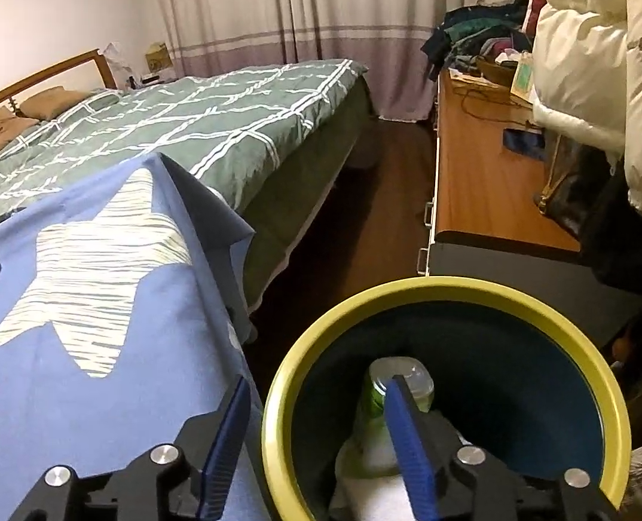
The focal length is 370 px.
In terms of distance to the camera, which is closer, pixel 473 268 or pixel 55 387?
pixel 55 387

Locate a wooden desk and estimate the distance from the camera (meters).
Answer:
(488, 184), 0.647 meters

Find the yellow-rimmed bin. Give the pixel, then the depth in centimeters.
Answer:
[444, 291], 26.7 centimeters

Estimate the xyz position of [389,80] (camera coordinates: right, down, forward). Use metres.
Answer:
(0.513, -1.366, 2.514)

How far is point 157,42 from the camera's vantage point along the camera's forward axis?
9.089ft

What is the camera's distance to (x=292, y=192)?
1.098 m

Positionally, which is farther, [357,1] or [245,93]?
[357,1]

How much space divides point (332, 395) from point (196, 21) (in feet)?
11.056

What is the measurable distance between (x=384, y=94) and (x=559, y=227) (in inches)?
94.07

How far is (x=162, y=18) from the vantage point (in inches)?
102.13

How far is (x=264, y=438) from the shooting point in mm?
181

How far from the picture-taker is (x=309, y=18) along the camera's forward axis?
2.401 m

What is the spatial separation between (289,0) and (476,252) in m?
2.761

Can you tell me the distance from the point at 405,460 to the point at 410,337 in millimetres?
203

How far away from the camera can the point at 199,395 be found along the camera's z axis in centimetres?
15.9

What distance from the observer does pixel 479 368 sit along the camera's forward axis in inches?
10.97

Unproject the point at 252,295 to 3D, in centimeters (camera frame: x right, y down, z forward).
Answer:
(-16.9, 8.5, 89.5)

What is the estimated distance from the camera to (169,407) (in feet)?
0.502

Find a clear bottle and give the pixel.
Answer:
(412, 368)

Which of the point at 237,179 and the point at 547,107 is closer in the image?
the point at 547,107
